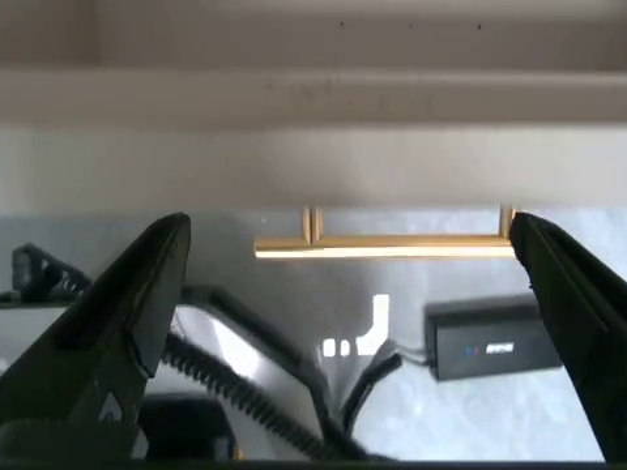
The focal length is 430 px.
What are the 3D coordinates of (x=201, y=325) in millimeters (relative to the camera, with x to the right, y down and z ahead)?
(-106, 86, 409)

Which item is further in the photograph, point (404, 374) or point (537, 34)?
point (404, 374)

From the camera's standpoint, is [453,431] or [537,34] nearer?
[537,34]

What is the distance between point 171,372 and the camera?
1.357 feet

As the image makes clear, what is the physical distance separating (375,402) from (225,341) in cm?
38.8

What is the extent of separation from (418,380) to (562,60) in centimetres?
55.8

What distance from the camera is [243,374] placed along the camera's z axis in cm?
41.9

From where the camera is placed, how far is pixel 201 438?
436 millimetres

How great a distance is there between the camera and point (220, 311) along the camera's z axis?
0.42m

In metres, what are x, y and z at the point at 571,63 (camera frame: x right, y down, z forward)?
(0.154, -0.103, 0.250)

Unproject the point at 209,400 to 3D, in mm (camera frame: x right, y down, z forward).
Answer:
(-103, 164, 425)

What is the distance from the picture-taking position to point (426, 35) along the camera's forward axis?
0.25m

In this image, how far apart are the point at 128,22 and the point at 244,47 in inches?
2.52

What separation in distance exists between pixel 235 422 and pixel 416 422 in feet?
1.36

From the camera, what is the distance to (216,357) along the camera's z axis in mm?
414

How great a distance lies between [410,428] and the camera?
726 mm

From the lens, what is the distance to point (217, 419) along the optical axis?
1.416 feet

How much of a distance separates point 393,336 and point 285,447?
0.29 metres

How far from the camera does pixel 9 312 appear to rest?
1.322 ft

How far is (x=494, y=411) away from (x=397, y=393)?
17.7 cm
